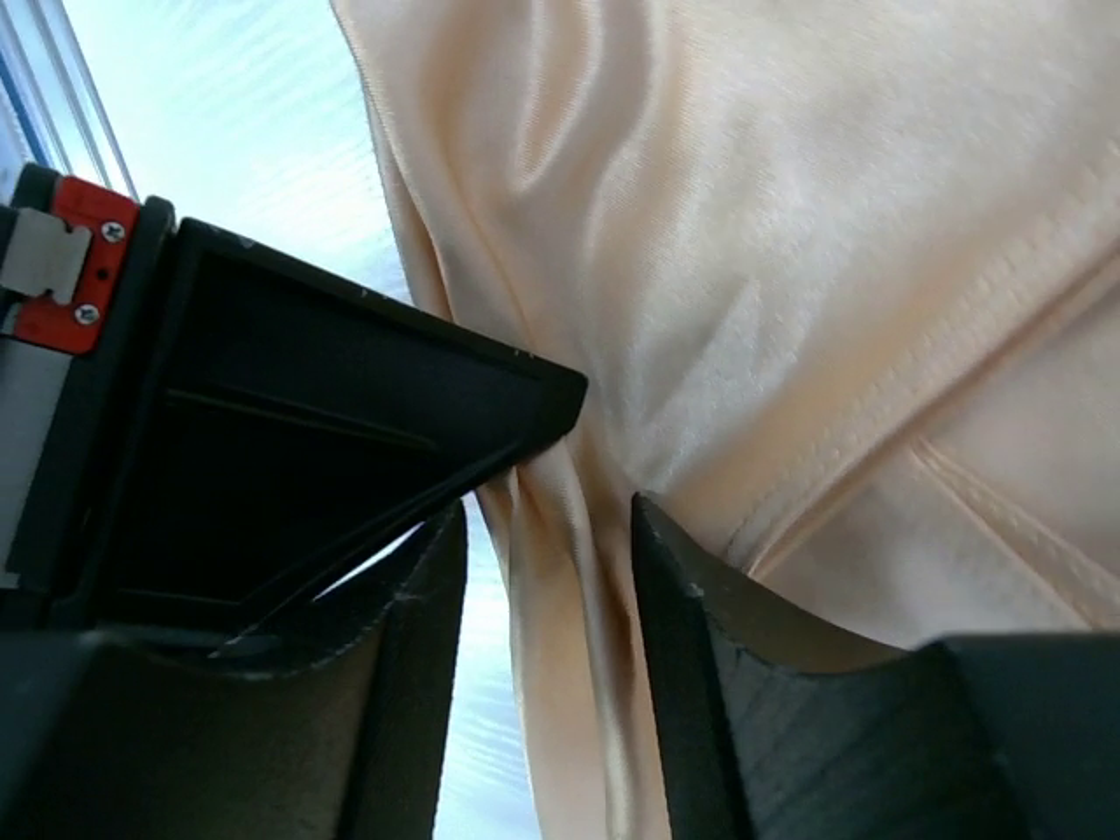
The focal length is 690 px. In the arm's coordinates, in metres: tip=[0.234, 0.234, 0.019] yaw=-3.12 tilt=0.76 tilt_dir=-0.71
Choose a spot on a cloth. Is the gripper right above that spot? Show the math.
Cloth: at (811, 228)
Spot straight below the gripper: (567, 503)
Offset right in the picture ~ 0.045 m
Offset up in the picture ~ 0.062 m
Picture right, in the arm's axes = (cos(yaw), sin(yaw)) = (cos(-3.12), sin(-3.12)) = (-1.000, -0.022)
Picture up, in the arm's axes = (-sin(yaw), cos(yaw)) = (0.022, -1.000)
Move = offset right * picture right + offset up * picture up = 0.045 * (-1.000, -0.022) + 0.062 * (0.022, -1.000) = (-0.044, -0.063) m
New position = tip + move = (0.234, 0.234) + (-0.044, -0.063) = (0.190, 0.171) m
Distance to move = sqrt((-0.044)**2 + (-0.063)**2) = 0.077 m
Lined up (within 0.02 m)? 0.077 >= 0.02, so no
